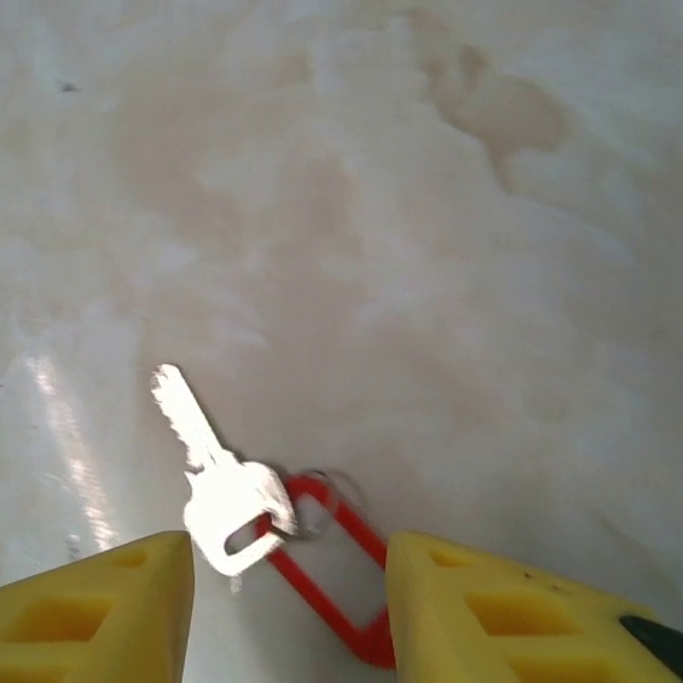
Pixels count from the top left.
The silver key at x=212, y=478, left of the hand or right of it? Left.
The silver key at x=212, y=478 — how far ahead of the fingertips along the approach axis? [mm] 40 mm.
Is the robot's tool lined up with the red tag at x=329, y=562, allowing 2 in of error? Yes.
